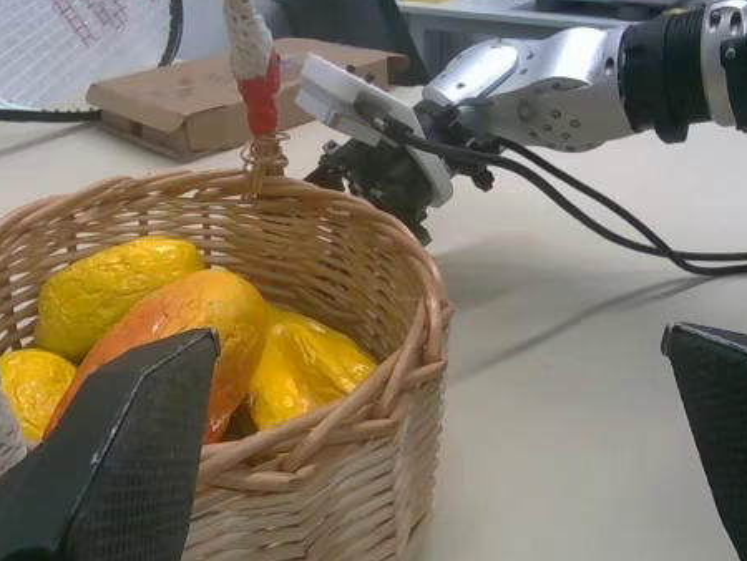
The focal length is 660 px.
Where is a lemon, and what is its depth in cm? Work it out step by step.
Location: (90, 294)
Endpoints: (36, 341), (171, 239)
Apparent span = √((171 − 36)² + (341 − 239)²) = 169 px
True span ≈ 7.3 cm
Depth = focal length × true span / apparent span = 660 × 7.3 / 169 = 28.5 cm
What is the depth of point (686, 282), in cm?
40.5
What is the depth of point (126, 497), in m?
0.07
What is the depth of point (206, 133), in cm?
61.6
